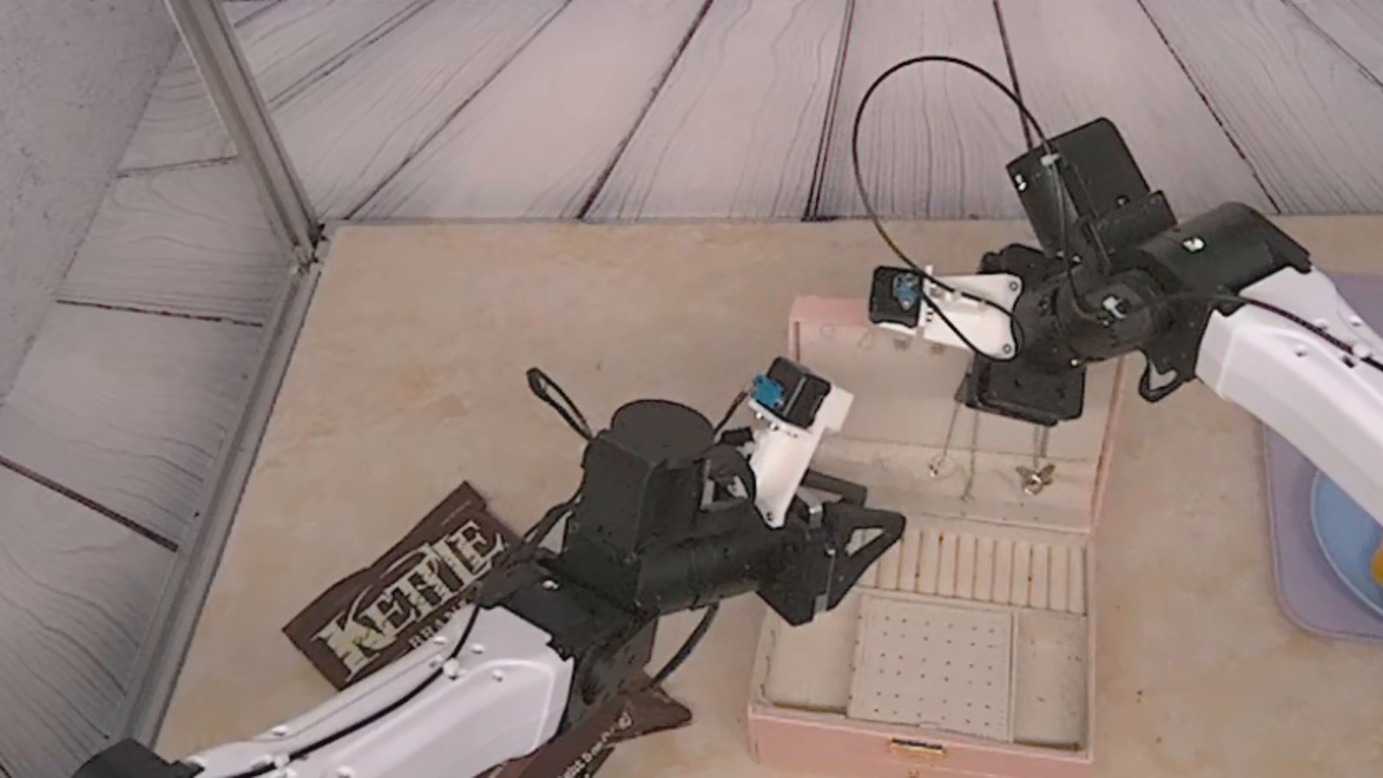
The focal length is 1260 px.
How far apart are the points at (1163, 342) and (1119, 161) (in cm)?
10.7
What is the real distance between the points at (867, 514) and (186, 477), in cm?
64.6
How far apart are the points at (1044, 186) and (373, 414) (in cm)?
68.3
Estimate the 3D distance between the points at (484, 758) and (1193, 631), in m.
0.583
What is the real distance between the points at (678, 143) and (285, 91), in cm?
35.9
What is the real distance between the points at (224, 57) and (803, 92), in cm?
50.3
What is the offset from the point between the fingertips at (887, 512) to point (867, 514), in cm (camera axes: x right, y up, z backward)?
-1.5, 0.7, 5.4
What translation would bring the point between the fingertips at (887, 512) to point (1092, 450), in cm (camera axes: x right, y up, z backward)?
15.0, 3.2, -7.9
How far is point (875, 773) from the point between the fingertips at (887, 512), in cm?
19.7
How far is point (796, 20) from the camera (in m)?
1.096
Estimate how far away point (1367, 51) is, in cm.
112.5
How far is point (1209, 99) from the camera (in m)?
1.165
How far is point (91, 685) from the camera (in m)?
0.932
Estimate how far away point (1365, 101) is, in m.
1.163
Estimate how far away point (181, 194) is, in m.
1.067
